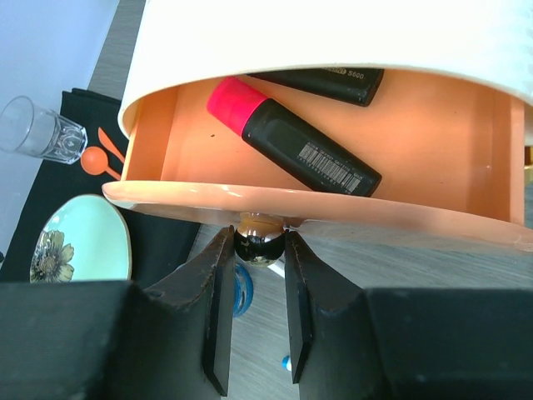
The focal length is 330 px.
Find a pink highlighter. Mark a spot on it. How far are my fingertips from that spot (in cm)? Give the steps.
Where the fingertips would meet: at (261, 239), depth ≈ 14.9 cm
Pink highlighter: at (275, 131), depth ≈ 16.2 cm
Forward = object depth - fingertip depth = 16.2 - 14.9 = 1.3 cm
Right of the fingertips ≈ 0.7 cm
Down from the fingertips ≈ -5.2 cm
Distance = sqrt(forward^2 + right^2 + down^2) = sqrt(1.3^2 + 0.7^2 + (-5.2)^2) = 5.4 cm
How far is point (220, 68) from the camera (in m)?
0.11
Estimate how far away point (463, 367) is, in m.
0.03
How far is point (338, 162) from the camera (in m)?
0.15
